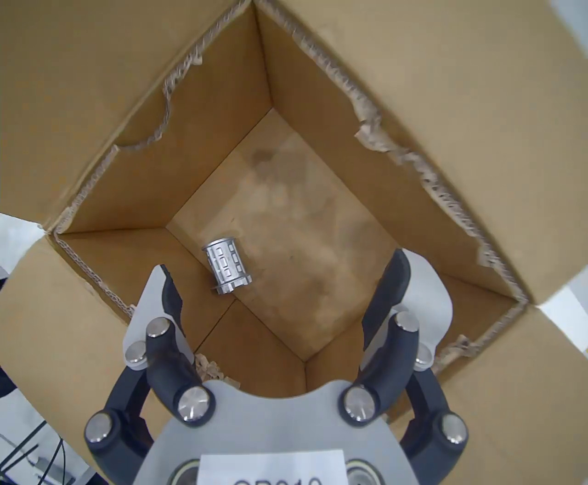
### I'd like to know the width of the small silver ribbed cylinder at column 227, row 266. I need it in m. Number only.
0.039

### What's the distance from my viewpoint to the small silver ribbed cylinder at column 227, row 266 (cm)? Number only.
28.5

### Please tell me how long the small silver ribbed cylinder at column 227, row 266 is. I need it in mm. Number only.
67

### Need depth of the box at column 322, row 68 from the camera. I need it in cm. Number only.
14.4

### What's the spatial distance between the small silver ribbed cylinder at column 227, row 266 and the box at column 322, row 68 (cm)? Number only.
23.0

